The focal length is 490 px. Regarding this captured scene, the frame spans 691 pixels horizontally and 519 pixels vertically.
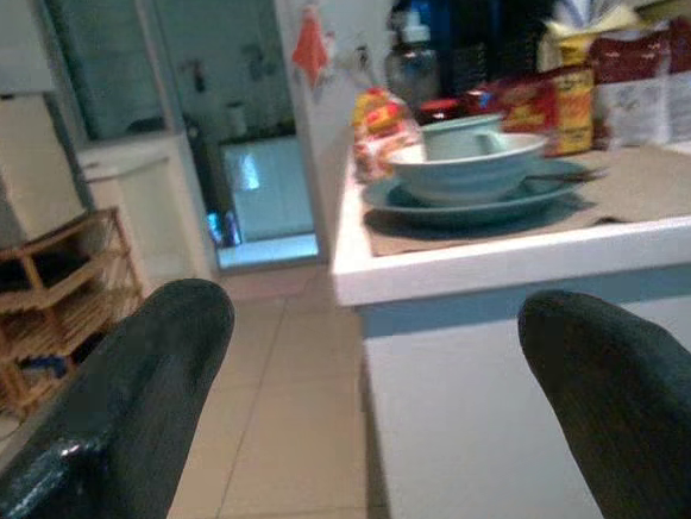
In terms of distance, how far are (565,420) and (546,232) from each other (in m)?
0.367

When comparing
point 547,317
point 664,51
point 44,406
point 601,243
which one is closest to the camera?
point 44,406

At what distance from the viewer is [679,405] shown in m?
0.061

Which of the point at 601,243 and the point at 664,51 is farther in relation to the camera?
the point at 664,51

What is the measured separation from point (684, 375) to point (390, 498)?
1.743ft

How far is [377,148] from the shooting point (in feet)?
2.377

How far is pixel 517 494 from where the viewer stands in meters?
0.523

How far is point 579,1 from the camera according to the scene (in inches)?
34.90

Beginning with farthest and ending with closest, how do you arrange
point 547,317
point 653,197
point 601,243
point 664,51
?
point 664,51, point 653,197, point 601,243, point 547,317

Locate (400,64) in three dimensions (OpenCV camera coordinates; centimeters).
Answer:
(9.3, -33.0, 82.0)

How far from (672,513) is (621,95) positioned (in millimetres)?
776

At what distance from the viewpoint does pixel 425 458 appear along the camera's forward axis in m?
0.510

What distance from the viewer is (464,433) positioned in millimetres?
495

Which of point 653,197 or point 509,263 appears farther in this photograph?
point 653,197

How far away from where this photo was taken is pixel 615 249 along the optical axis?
0.404 metres

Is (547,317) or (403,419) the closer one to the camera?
(547,317)

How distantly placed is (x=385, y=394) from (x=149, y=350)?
0.433 m

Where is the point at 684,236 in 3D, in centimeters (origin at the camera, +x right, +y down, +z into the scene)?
(27.9, -1.9, 39.9)

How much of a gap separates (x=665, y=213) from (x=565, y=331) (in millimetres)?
417

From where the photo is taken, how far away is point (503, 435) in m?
0.494

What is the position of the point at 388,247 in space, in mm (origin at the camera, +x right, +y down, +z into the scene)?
(40, -11, 454)

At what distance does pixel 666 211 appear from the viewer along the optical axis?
1.412 feet

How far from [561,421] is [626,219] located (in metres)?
0.399
